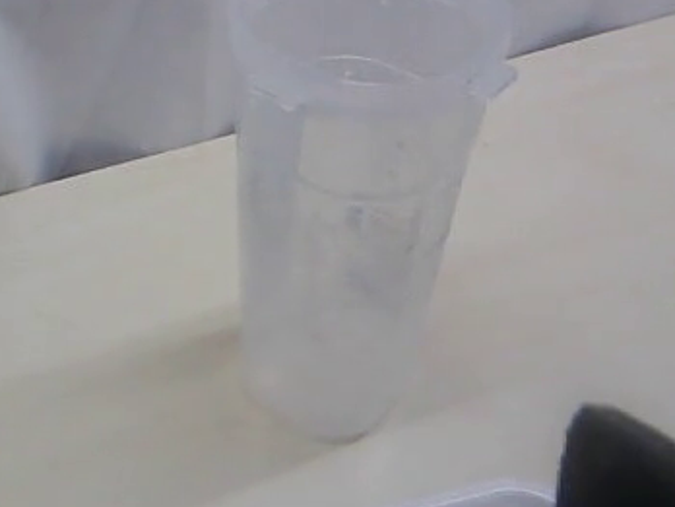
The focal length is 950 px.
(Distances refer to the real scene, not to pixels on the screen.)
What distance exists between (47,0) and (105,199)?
100 mm

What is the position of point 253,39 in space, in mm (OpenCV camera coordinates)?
(-24, -61, 272)

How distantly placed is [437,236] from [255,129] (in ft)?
0.242

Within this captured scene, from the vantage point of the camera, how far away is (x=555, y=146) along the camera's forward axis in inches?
20.68

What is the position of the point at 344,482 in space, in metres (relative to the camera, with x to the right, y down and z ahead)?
(0.002, 0.085, 0.356)

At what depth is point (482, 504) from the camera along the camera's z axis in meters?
0.346

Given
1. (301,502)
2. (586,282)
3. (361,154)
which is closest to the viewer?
(361,154)

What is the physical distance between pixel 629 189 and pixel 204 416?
0.839 ft

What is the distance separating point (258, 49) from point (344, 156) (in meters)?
0.039

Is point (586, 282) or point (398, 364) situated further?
point (586, 282)

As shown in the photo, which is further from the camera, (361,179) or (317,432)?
(317,432)

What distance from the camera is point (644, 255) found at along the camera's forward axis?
466 millimetres

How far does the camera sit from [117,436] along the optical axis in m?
0.362

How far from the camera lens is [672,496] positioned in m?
0.090

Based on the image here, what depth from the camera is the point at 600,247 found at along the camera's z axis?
1.533ft

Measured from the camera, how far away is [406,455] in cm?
36.8

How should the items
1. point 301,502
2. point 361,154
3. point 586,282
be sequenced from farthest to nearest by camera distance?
point 586,282
point 301,502
point 361,154

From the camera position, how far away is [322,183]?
0.279 metres

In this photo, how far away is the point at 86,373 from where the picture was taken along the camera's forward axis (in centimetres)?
38.2

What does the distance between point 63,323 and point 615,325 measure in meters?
0.239

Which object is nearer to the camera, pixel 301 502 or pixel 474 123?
pixel 474 123

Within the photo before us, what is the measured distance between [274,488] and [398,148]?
0.486ft

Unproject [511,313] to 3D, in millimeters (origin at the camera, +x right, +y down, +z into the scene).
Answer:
(76, 26, 430)
